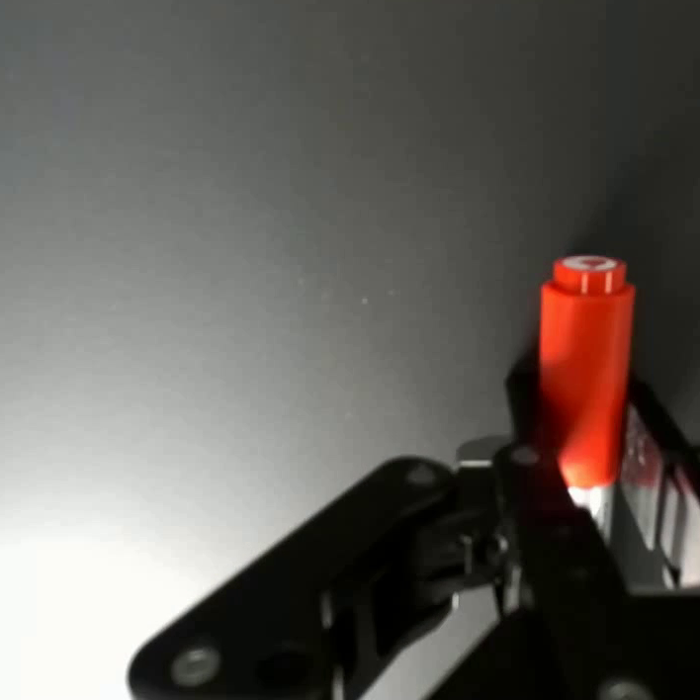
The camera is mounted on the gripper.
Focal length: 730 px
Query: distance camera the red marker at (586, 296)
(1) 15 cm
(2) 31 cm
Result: (1)
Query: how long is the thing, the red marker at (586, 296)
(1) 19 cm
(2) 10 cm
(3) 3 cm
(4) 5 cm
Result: (4)
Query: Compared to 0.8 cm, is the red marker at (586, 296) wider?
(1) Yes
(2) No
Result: (1)
